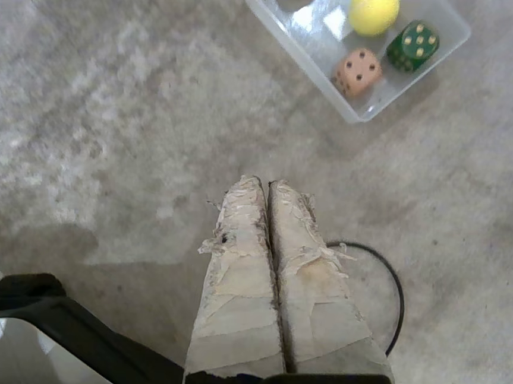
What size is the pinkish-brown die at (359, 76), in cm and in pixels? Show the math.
Actual size ≈ 5.0 cm
Edge pixels: (345, 57), (367, 87)
Apparent size = sqrt((367 - 345)^2 + (87 - 57)^2) = 37 px
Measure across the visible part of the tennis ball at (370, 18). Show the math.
Actual size ≈ 6.2 cm
Edge pixels: (348, 18), (396, 18)
Apparent size = 396 - 348 = 48 px
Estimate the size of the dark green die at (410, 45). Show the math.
Actual size ≈ 5.1 cm
Edge pixels: (399, 34), (427, 60)
Apparent size = sqrt((427 - 399)^2 + (60 - 34)^2) = 38 px
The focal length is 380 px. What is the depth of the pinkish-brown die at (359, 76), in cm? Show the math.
Distance from the camera = focal length * actual size / apparent size = 380 * 5.0 / 37 = 51.4 cm
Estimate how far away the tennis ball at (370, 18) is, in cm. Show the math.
Distance from the camera = focal length * actual size / apparent size = 380 * 6.2 / 48 = 49.1 cm
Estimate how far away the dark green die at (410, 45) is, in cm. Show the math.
Distance from the camera = focal length * actual size / apparent size = 380 * 5.1 / 38 = 51.0 cm
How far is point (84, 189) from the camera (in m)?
0.596
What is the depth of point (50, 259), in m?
0.606
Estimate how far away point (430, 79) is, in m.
0.553
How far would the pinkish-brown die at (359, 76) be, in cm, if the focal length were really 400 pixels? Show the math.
Distance from the camera = focal length * actual size / apparent size = 400 * 5.0 / 37 = 54.1 cm
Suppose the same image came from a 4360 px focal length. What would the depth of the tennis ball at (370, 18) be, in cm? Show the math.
Distance from the camera = focal length * actual size / apparent size = 4360 * 6.2 / 48 = 563.2 cm
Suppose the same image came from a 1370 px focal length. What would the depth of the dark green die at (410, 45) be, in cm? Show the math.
Distance from the camera = focal length * actual size / apparent size = 1370 * 5.1 / 38 = 183.9 cm
